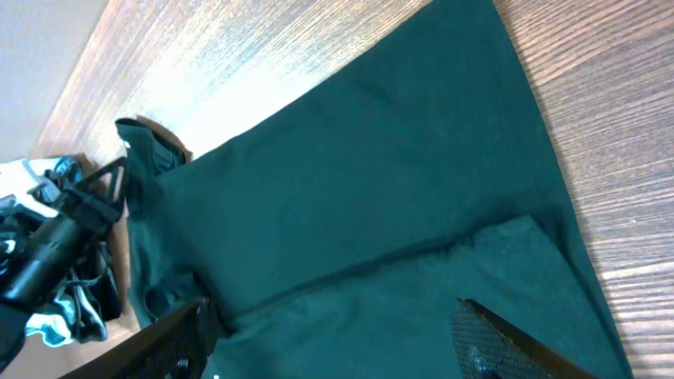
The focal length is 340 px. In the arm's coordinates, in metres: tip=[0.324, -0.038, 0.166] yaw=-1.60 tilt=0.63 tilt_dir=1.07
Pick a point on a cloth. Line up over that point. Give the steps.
Cloth: pixel (401, 161)
Spot straight below the gripper: (471, 204)
Error right in the image ≈ -0.054 m
Error up in the image ≈ 0.028 m
Image right, in the arm's axes = (cos(yaw), sin(yaw)) = (cos(-1.60), sin(-1.60)) = (-0.029, -1.000)
Image up, in the arm's axes = (-sin(yaw), cos(yaw)) = (1.000, -0.029)
Move = error right * image right + error up * image up = -0.054 * (-0.029, -1.000) + 0.028 * (1.000, -0.029) = (0.030, 0.053) m
Goal = tip + move = (0.324, -0.038) + (0.030, 0.053) = (0.354, 0.015) m
Distance to move = sqrt(0.030^2 + 0.053^2) = 0.061 m
Lined up before moving (within 0.02 m)? 0.061 >= 0.02, so no
